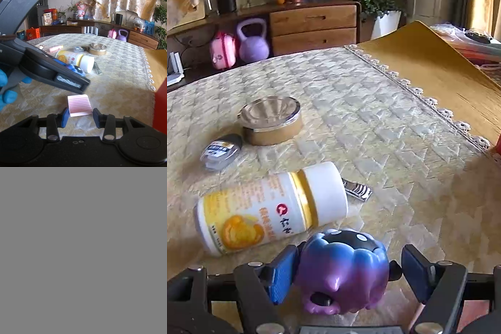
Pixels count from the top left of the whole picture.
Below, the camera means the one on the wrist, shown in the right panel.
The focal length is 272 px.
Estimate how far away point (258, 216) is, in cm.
16.6
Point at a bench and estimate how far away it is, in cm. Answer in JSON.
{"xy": [388, 132], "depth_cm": 29.8}
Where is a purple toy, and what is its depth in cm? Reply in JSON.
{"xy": [344, 271], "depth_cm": 12.1}
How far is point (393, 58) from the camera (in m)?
0.488
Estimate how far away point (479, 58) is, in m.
0.497
